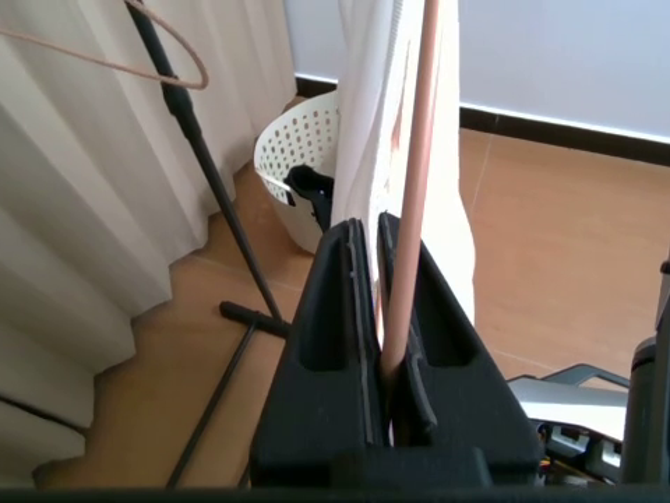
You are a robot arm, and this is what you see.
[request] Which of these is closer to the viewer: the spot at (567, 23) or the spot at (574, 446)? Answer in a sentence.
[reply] It's the spot at (574, 446).
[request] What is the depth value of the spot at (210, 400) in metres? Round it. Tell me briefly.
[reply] 1.2 m from the camera.
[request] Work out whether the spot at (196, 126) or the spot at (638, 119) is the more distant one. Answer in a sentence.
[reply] It's the spot at (638, 119).
